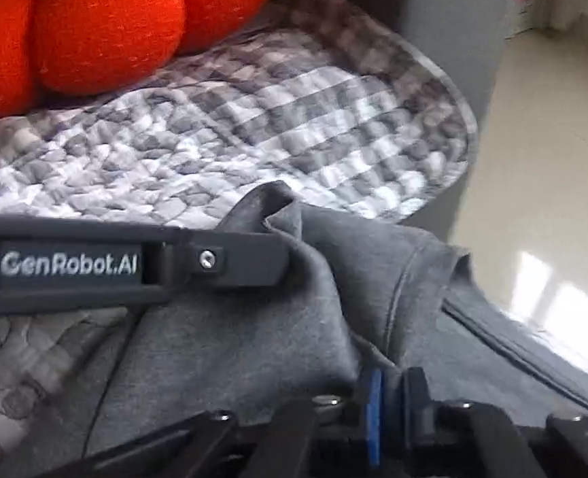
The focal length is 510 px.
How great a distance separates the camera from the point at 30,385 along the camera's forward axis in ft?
0.537

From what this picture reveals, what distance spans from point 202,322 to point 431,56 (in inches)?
13.16

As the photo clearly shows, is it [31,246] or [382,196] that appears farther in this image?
[382,196]

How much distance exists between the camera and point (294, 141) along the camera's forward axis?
0.337 meters

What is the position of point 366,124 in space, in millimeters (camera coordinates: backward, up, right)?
(-375, 88, 53)

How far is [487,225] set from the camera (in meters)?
0.850

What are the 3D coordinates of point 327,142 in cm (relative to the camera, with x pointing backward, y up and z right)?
(-35.2, 6.8, 2.3)

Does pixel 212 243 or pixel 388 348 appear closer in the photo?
pixel 212 243

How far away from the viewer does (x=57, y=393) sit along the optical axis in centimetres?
16.1

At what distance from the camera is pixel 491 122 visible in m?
1.090

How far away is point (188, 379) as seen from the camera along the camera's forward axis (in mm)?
161

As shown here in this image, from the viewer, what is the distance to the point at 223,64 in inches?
14.33

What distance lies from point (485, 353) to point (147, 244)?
0.134m

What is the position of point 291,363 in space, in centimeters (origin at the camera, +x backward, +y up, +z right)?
(-15.4, -3.8, -0.1)

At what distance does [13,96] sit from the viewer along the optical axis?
1.022ft

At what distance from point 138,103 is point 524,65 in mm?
1332

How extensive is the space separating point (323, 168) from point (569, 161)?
86.8 centimetres

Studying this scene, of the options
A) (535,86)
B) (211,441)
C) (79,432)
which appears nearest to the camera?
(211,441)

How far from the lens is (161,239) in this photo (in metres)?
0.121

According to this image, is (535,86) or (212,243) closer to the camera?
(212,243)

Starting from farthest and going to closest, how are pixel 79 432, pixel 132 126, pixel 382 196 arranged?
pixel 382 196
pixel 132 126
pixel 79 432

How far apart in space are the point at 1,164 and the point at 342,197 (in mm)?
234

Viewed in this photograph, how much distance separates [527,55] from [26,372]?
157.8 centimetres
